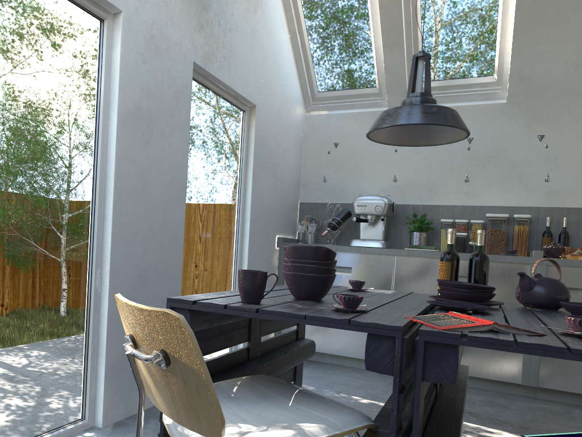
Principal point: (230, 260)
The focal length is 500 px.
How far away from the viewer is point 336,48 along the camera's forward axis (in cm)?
460

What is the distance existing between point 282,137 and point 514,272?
86.4 inches

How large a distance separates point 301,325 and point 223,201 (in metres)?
1.24

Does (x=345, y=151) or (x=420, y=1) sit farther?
(x=345, y=151)

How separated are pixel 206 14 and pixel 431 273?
2.56 meters

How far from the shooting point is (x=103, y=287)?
2561 millimetres

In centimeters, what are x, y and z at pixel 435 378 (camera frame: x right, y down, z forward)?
(54, 31, 132)

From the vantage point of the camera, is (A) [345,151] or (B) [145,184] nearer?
(B) [145,184]

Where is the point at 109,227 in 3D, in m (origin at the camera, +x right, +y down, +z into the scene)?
(-0.61, -0.17, 2.54)

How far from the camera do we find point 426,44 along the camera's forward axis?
168 inches

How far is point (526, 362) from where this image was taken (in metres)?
3.67

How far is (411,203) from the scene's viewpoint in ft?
15.0

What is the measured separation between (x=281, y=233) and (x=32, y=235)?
2821 millimetres

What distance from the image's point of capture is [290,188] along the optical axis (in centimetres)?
482

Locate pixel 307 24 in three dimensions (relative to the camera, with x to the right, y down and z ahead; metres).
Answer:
(0.73, -2.15, 4.53)

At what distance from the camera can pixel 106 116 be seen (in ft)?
8.31

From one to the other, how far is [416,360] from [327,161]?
3.83 meters

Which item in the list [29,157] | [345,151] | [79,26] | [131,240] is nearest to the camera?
[29,157]

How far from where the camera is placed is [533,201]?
4.14 m

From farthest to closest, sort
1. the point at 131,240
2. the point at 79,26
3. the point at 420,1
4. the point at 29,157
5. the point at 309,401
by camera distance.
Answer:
1. the point at 420,1
2. the point at 131,240
3. the point at 79,26
4. the point at 29,157
5. the point at 309,401

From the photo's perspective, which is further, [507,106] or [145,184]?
[507,106]

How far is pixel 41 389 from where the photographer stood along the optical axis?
2.31 meters

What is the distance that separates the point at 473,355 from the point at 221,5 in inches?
125
